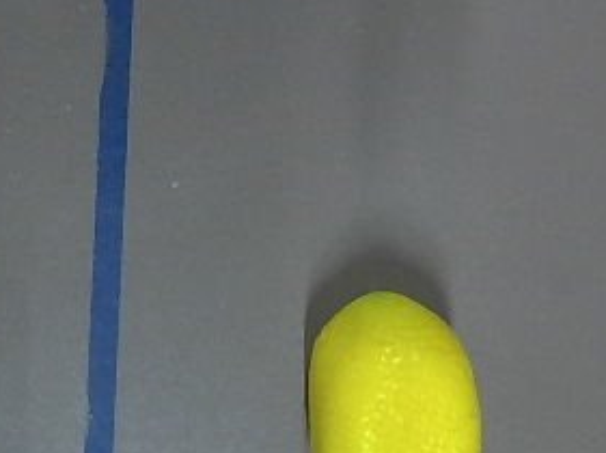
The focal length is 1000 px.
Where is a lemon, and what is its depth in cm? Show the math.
Pixel: (391, 385)
Endpoints: (309, 426), (479, 426)
Span in pixels = 479 − 309 = 170 px
Physical span ≈ 5.3 cm
Distance from the camera = focal length × physical span / span in pixels = 1000 × 5.3 / 170 = 31.2 cm
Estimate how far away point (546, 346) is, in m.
0.348
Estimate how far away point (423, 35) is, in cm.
34.1
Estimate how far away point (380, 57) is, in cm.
34.1
